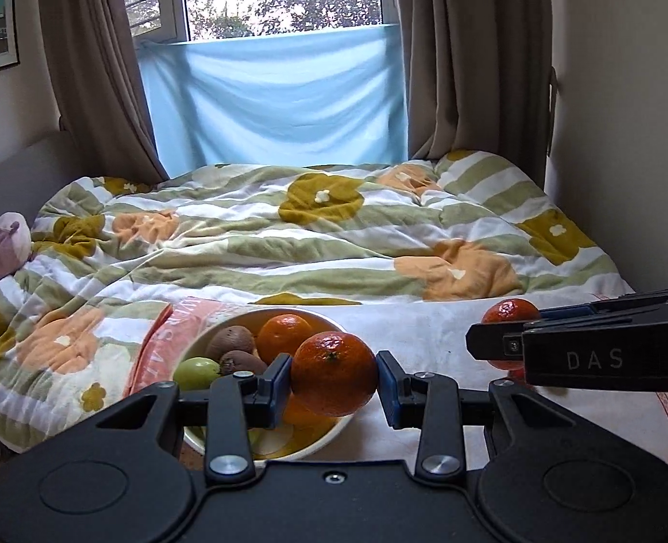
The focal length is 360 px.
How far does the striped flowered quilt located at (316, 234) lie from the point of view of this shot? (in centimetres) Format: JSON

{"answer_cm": 93.3}

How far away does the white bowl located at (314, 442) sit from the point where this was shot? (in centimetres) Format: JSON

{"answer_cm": 27.4}

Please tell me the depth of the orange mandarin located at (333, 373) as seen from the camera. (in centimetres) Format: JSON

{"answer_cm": 13.0}

